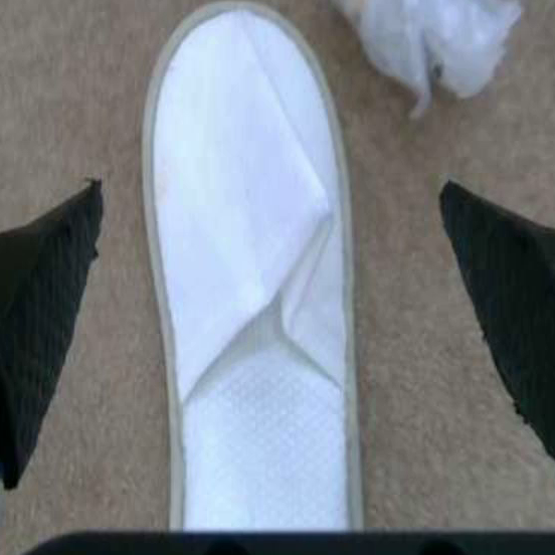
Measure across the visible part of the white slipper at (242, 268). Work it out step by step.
Physical size ≈ 10.9 cm
Endpoints: (154, 273), (351, 262)
Size in the image = √((351 − 154)² + (273 − 262)²) = 197 px
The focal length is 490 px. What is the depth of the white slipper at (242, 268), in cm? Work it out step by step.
Distance = focal length × physical size ÷ size in the image = 490 × 10.9 ÷ 197 = 27.1 cm
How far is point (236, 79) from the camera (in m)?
0.28
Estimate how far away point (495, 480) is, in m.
0.25
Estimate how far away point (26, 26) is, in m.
0.30
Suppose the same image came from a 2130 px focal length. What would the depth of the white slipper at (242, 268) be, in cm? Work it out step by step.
Distance = focal length × physical size ÷ size in the image = 2130 × 10.9 ÷ 197 = 117.9 cm
